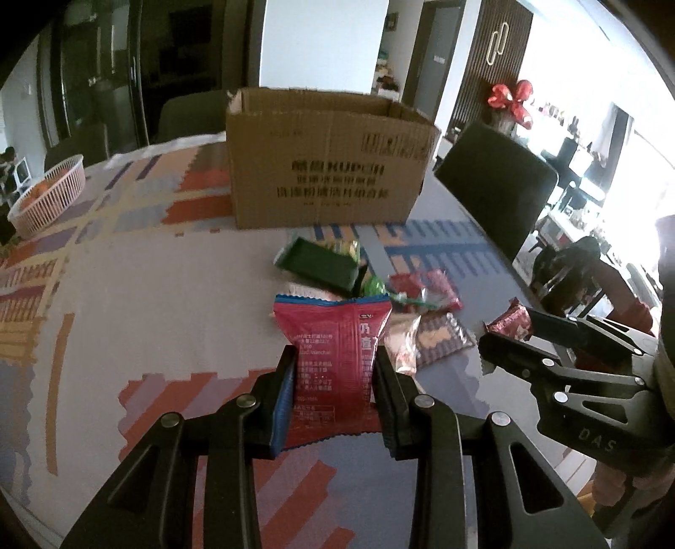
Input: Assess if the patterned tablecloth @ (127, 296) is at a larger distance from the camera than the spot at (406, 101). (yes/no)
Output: No
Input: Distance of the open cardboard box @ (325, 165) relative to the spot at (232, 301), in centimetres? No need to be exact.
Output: 17 cm
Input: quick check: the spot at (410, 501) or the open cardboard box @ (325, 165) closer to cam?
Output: The spot at (410, 501)
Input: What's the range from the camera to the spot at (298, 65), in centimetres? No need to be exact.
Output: 95 cm
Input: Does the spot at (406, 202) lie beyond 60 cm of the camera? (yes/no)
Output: No
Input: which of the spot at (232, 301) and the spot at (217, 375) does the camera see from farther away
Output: The spot at (232, 301)
